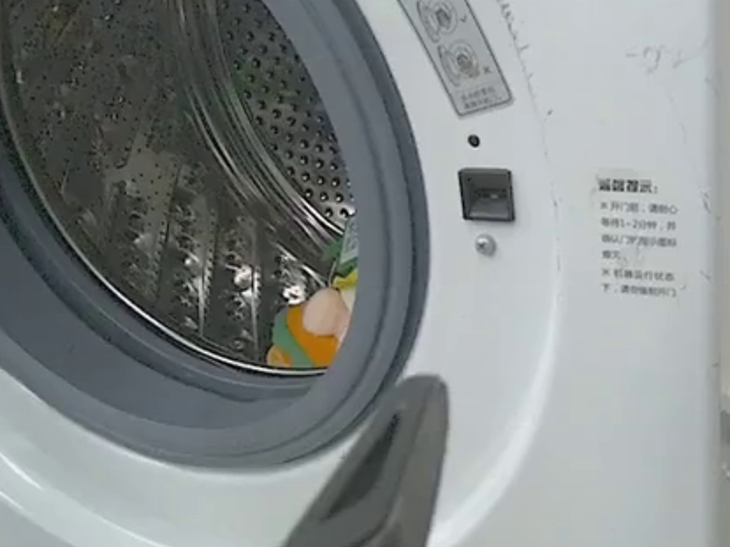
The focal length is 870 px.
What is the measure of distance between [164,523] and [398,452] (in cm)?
50.3

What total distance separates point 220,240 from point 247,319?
0.215 ft

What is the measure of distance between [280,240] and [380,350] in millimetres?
283

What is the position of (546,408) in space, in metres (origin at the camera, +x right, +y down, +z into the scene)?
(0.075, 0.057, 0.358)

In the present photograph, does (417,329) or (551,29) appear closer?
(551,29)

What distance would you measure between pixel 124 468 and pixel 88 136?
8.88 inches

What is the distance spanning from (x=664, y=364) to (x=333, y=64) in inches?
6.98

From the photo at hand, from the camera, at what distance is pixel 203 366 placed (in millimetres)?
608

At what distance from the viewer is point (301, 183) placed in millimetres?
691

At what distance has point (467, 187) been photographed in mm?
358

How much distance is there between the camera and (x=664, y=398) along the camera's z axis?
326 millimetres

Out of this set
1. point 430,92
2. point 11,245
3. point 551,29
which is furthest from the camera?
point 11,245

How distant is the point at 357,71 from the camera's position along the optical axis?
1.192 feet

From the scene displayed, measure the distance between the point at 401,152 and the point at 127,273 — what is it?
330 mm

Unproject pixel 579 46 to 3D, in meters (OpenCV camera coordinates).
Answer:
(0.072, -0.078, 0.293)

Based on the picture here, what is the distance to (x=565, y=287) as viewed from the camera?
330 mm

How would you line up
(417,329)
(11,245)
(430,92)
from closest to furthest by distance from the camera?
(430,92), (417,329), (11,245)

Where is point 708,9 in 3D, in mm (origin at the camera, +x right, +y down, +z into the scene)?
(108, -86, 266)

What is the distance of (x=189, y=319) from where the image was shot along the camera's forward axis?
0.653 m

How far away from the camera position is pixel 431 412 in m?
0.102

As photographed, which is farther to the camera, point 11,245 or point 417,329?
point 11,245

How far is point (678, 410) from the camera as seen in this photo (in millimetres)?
324
